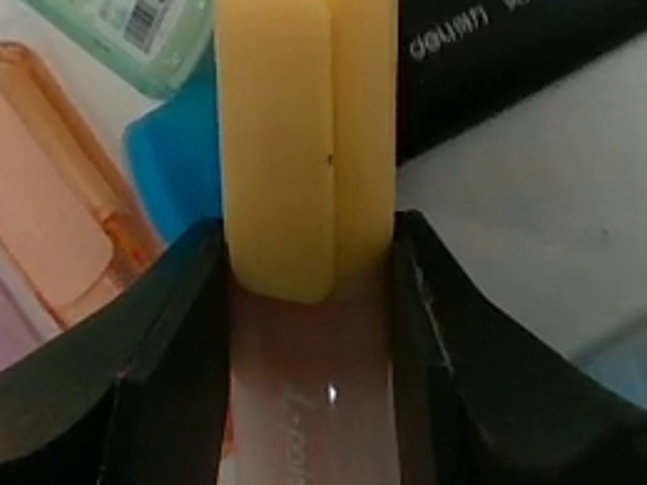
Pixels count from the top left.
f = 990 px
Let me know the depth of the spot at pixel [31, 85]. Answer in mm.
174 mm.
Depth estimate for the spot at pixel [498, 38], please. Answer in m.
I'd say 0.133 m.
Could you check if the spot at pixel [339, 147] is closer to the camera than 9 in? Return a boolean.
true
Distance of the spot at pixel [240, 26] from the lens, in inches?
4.6 in or so.
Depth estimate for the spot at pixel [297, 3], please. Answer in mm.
Looks like 114 mm.
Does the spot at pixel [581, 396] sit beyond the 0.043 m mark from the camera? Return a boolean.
true
